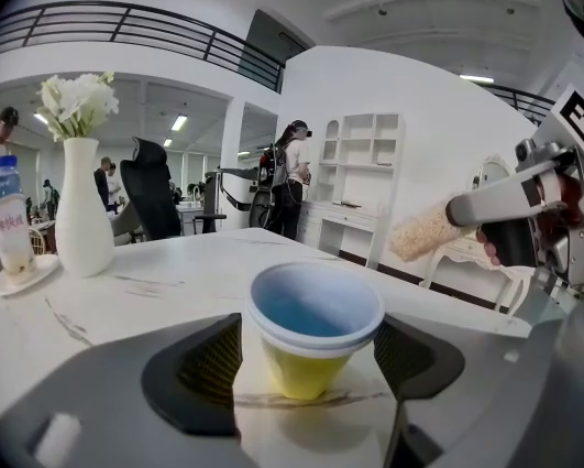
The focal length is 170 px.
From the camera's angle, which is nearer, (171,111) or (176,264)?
(176,264)

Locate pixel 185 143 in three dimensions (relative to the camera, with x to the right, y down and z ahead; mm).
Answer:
(-3420, -2838, 4461)

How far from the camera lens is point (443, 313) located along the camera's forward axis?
16.7 centimetres

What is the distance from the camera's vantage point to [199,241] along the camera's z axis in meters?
0.369

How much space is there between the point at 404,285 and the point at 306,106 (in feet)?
10.222

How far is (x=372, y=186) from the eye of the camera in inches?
74.99

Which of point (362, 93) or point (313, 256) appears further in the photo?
point (362, 93)

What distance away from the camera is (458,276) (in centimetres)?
130.2

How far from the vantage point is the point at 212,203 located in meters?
1.949

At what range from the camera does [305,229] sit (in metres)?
1.958

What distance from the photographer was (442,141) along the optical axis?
1.252 meters

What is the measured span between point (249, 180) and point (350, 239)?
5.066 feet

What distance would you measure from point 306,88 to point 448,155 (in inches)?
97.70

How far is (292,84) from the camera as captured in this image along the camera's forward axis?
2.533 m

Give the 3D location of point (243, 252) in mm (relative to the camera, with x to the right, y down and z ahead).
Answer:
(-100, 38, 337)

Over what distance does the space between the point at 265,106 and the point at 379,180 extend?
2463 mm

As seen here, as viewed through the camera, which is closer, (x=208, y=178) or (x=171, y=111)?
(x=208, y=178)

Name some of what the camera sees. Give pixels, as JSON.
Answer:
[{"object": "cup", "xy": [310, 332]}]
